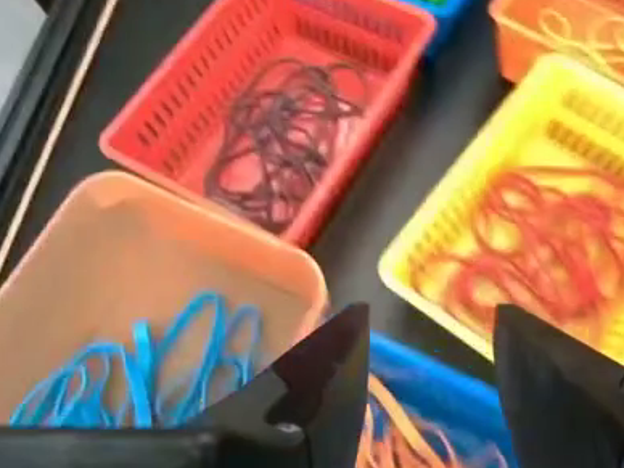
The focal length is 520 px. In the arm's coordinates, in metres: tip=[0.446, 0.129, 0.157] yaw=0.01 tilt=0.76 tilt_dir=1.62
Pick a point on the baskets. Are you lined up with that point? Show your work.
Baskets: pixel (574, 230)
Spot straight below the gripper: (423, 398)
Error right in the image ≈ 0.087 m
Error up in the image ≈ 0.090 m
Image right, in the arm's axes = (cos(yaw), sin(yaw)) = (cos(0.01), sin(0.01)) = (1.000, 0.010)
Image up, in the arm's axes = (-sin(yaw), cos(yaw)) = (-0.010, 1.000)
Move = error right × image right + error up × image up = 0.087 × (1.000, 0.010) + 0.090 × (-0.010, 1.000) = (0.086, 0.091) m
Target = tip + move = (0.446, 0.129) + (0.086, 0.091) = (0.532, 0.220) m
Distance to move = √(0.086² + 0.091²) = 0.125 m
Lined up (within 0.02 m)? 0.125 ≥ 0.02, so no
